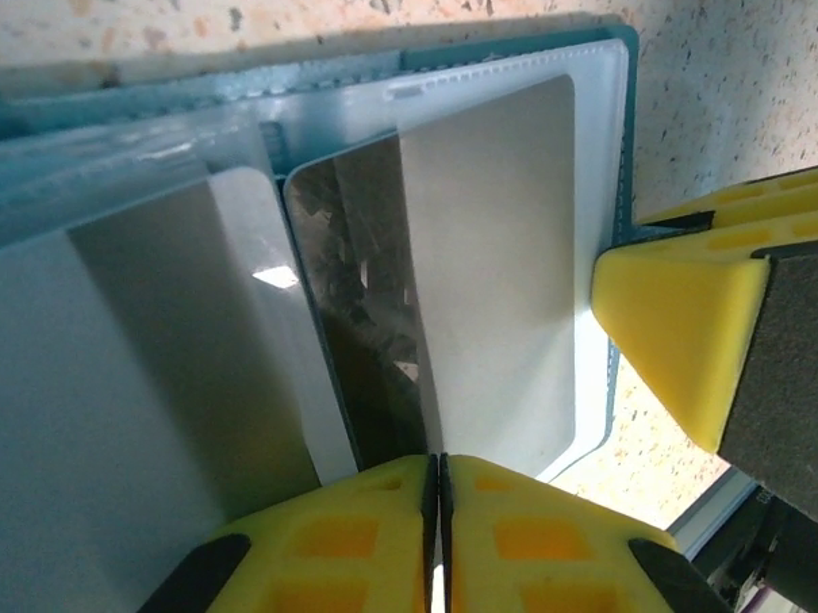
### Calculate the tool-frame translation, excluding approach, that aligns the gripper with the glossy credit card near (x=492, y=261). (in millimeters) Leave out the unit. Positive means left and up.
[-9, +35]

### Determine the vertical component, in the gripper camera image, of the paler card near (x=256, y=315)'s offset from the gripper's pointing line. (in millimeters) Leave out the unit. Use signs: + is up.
+40

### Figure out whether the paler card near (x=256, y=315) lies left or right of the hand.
left

